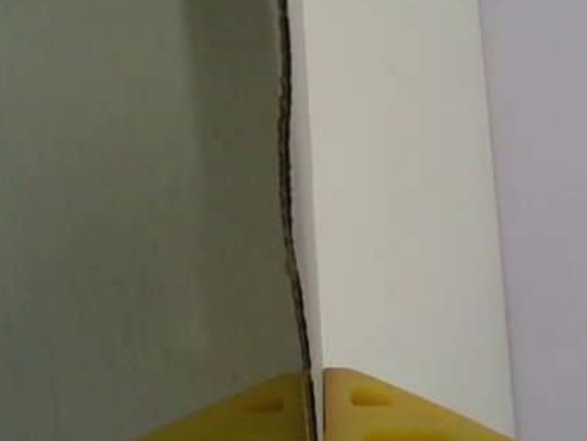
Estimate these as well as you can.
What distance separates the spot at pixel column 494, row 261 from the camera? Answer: Approximately 52.6 cm.
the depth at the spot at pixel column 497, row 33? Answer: I'd say 48.2 cm.
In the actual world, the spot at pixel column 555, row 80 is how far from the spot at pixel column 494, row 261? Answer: It comes to 16.3 cm.
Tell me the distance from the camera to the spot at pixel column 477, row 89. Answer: Around 48.0 cm.
